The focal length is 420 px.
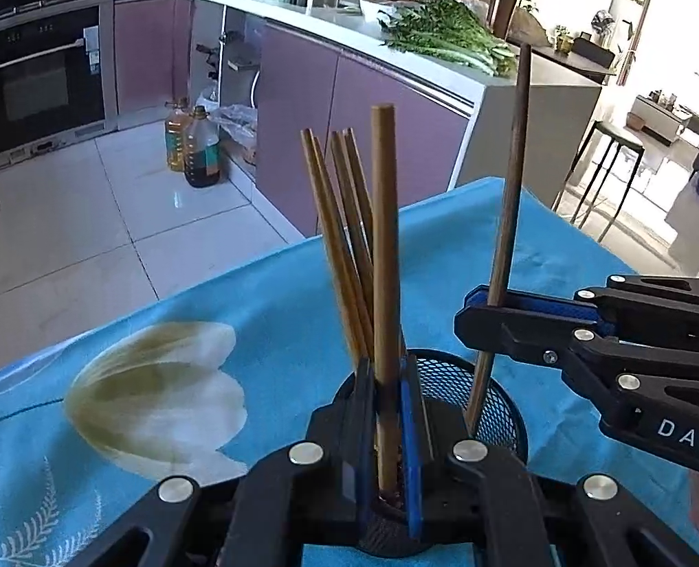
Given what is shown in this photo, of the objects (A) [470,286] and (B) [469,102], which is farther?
(B) [469,102]

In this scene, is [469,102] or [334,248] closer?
[334,248]

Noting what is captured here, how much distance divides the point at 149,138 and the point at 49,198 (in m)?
0.675

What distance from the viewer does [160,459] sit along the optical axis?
0.233 m

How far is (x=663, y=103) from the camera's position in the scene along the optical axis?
3472mm

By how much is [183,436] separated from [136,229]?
147.2 cm

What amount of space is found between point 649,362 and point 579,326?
0.116 feet

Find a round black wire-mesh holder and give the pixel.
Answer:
[490, 403]

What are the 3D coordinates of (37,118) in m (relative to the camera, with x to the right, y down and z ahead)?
(-1.672, -0.829, 1.651)

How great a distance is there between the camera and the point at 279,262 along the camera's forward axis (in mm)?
355

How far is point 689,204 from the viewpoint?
106.39 inches

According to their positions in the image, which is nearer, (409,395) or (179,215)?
(409,395)

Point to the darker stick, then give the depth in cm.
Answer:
(507, 231), 15.6 cm

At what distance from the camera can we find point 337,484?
76mm

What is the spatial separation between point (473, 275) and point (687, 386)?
30.9 cm

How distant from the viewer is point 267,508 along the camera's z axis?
0.217 feet

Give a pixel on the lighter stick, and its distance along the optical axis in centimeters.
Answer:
(385, 259), 11.3 centimeters

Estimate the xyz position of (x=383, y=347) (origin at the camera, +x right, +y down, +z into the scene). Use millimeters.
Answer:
(9, 18, 115)

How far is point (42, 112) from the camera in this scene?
165.1 centimetres

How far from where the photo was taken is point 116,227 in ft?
4.870
